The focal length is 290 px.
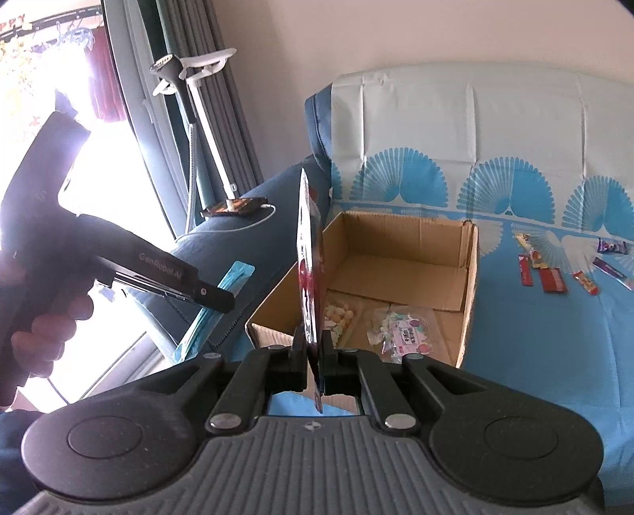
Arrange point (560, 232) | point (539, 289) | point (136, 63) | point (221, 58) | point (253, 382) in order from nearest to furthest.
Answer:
point (253, 382), point (539, 289), point (560, 232), point (221, 58), point (136, 63)

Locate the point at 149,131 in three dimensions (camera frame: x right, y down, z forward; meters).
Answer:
(-0.709, -0.573, 1.031)

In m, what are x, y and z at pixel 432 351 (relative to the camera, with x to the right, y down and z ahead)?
(0.174, 0.128, 0.404)

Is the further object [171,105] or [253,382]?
[171,105]

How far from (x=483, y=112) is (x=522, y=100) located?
0.394ft

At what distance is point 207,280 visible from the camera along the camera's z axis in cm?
51.7

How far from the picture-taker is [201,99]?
32.84 inches

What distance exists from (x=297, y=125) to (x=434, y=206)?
0.642 m

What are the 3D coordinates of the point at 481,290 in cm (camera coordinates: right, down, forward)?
(33.4, 4.9, 52.5)

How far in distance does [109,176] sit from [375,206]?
110.0 cm

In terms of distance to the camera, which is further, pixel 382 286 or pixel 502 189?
pixel 502 189

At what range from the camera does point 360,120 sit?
76.2cm

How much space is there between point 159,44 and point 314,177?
799mm

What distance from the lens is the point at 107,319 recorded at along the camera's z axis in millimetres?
1064

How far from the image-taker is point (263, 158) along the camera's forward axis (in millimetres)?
1241

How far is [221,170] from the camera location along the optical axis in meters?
0.991

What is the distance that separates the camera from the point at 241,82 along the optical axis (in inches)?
41.03

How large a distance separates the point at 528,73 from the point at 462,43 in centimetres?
22.5

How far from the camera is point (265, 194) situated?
724 mm

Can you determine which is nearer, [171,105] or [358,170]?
[358,170]

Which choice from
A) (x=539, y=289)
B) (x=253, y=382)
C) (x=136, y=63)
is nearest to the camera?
(x=253, y=382)

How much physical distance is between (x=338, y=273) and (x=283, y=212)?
20.6 centimetres

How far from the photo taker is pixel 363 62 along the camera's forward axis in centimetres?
79.3
